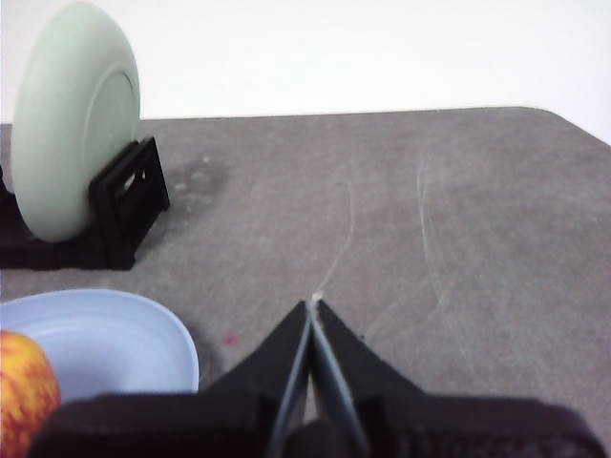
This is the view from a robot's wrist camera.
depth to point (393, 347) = 11.2 in
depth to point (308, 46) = 26.8 in
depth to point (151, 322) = 11.3 in
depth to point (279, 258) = 14.7 in
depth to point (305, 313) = 4.6 in
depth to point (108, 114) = 13.7 in
